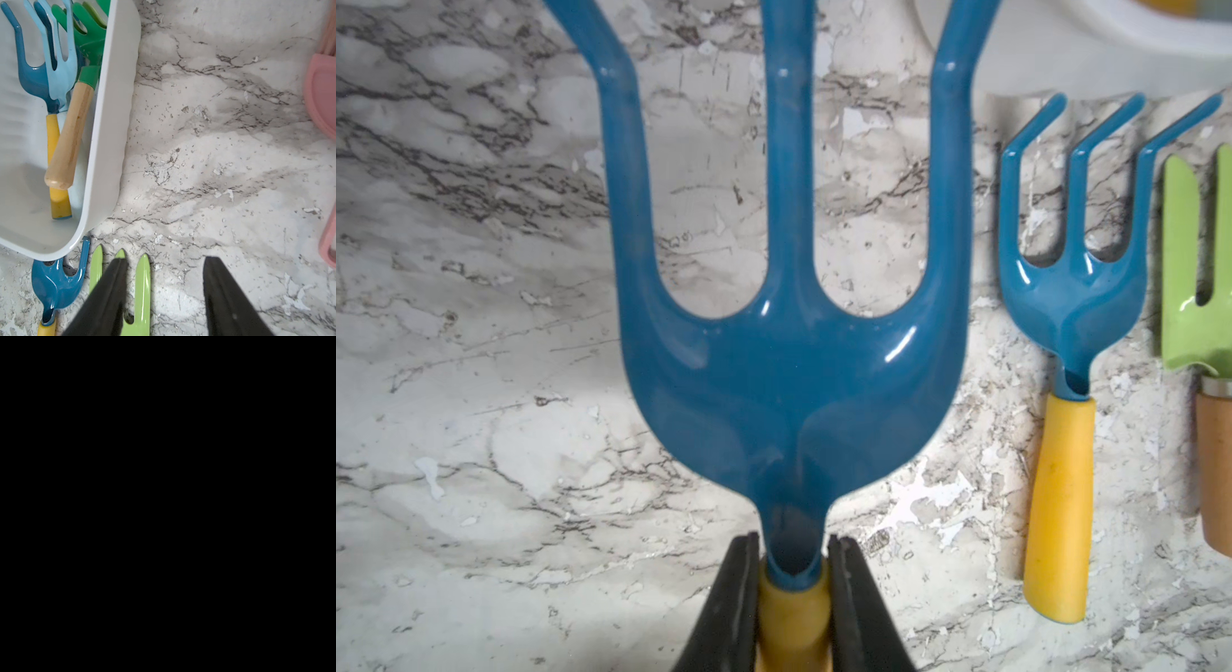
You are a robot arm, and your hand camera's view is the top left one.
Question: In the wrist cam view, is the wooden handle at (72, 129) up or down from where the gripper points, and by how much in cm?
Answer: up by 2.2 cm

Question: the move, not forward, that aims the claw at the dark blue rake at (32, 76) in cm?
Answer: left by 13.2 cm, then up by 5.3 cm

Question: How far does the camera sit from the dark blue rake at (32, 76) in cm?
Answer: 22.0 cm

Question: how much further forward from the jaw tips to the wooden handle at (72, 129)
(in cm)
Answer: 10.5 cm

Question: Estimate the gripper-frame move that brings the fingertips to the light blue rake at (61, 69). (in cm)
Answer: left by 9.6 cm, then up by 6.1 cm, then forward by 15.2 cm

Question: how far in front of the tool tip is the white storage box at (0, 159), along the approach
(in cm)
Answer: 14.7 cm

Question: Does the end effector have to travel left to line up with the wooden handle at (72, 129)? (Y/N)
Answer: Y

